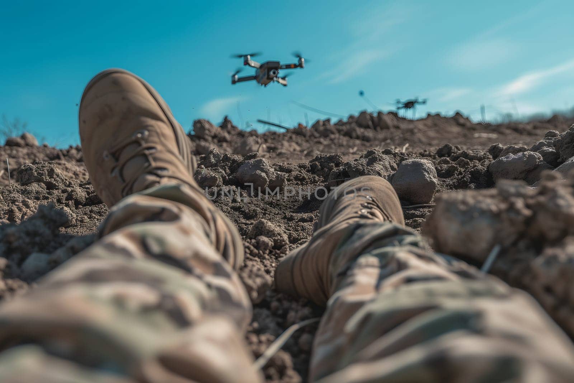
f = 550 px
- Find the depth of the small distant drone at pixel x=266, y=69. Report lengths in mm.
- 2167 millimeters
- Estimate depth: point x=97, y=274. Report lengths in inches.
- 17.3 inches
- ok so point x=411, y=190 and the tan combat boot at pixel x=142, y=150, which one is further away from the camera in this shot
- Point x=411, y=190
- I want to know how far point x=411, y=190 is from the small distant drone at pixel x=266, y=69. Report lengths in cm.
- 133.9 centimeters
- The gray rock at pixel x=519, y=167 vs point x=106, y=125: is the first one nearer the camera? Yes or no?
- No
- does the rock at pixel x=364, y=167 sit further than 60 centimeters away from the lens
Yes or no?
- Yes
